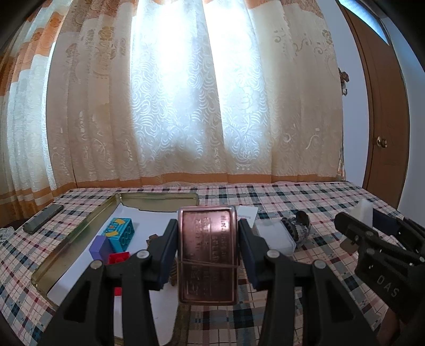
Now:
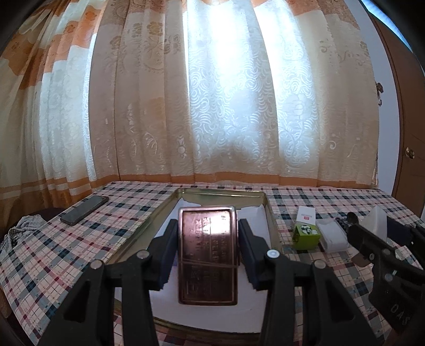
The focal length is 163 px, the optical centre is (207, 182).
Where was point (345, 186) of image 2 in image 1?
[305, 180]
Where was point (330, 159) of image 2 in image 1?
[285, 152]
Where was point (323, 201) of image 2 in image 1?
[275, 198]
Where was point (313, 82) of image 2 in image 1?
[262, 73]
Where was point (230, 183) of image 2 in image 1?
[177, 184]
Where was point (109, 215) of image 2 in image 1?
[61, 223]
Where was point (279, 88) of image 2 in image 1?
[223, 82]
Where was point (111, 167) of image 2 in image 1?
[68, 175]
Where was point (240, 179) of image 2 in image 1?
[187, 180]
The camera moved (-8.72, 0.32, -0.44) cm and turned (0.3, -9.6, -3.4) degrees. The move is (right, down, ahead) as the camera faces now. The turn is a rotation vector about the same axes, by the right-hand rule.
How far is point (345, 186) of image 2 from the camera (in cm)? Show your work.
In image 1: (305, 180)
Lens distortion: too large to triangulate
Depth by eye ≈ 44.7 cm
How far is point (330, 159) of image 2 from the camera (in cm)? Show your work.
In image 1: (285, 152)
Lens distortion: too large to triangulate
Depth by eye ≈ 43.6 cm
